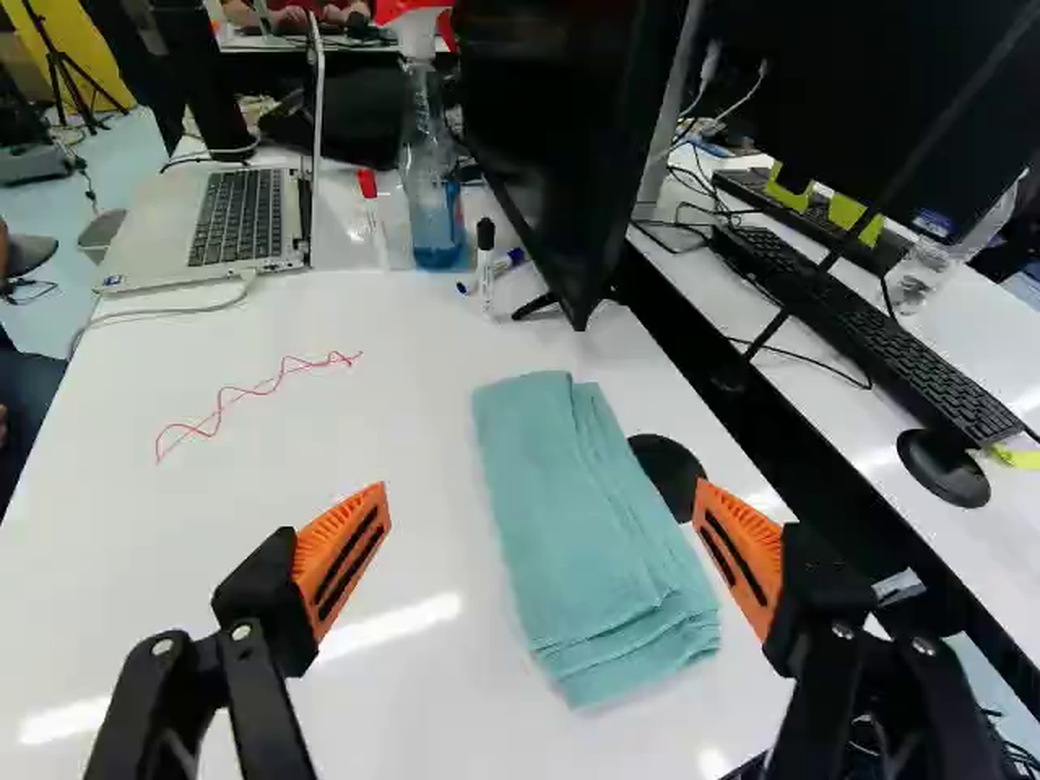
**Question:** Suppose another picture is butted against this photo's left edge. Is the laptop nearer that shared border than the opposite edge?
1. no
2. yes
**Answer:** 2

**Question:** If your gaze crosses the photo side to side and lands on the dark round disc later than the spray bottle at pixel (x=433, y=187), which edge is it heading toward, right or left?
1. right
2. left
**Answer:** 1

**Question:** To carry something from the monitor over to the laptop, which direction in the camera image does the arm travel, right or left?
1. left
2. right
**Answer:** 1

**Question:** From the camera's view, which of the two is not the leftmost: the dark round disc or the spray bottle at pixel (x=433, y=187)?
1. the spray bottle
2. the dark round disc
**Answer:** 2

